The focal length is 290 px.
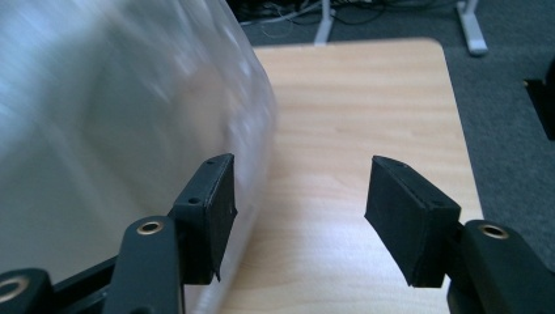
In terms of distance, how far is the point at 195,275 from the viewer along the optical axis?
0.247 ft

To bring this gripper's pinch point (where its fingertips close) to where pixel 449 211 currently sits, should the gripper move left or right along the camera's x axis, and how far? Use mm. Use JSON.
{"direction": "right", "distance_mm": 33}

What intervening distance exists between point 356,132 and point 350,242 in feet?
0.393

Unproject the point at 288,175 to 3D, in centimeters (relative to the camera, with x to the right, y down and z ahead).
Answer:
(1.1, 1.9, 28.2)

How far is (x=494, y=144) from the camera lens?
3.247 ft

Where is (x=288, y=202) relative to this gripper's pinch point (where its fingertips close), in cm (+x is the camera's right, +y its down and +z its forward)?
(0.2, 3.6, 15.2)

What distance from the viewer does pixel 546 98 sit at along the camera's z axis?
1.066 m

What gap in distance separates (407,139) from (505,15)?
1.691m

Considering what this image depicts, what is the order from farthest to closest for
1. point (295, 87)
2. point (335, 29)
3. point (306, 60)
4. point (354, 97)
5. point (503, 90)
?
point (335, 29) > point (503, 90) > point (306, 60) > point (295, 87) > point (354, 97)

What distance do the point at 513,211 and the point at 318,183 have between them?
903 millimetres

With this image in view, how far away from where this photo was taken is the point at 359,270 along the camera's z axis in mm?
218

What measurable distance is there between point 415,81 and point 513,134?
947 millimetres

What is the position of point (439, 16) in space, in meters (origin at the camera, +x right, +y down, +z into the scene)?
(0.877, -0.761, 1.528)

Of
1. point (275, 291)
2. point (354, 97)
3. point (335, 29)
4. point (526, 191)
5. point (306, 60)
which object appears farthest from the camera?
point (335, 29)

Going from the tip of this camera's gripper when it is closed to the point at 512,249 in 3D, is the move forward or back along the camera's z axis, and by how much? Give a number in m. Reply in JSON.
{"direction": "back", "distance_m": 0.053}

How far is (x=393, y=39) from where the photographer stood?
1478 millimetres

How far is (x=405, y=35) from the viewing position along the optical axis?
4.855ft

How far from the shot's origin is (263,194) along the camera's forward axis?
27.3 cm

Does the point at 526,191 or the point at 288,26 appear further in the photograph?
the point at 288,26

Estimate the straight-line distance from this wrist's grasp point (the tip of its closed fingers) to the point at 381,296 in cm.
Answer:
14.8

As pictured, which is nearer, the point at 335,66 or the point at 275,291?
the point at 275,291

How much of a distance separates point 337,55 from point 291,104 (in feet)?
0.356

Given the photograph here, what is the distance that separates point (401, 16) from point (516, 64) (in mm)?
653

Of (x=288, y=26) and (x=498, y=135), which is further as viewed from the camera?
(x=288, y=26)

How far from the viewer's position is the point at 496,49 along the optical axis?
1.283 meters

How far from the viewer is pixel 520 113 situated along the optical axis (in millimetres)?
1045

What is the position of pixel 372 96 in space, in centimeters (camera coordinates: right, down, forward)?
(11.0, -7.0, 32.8)
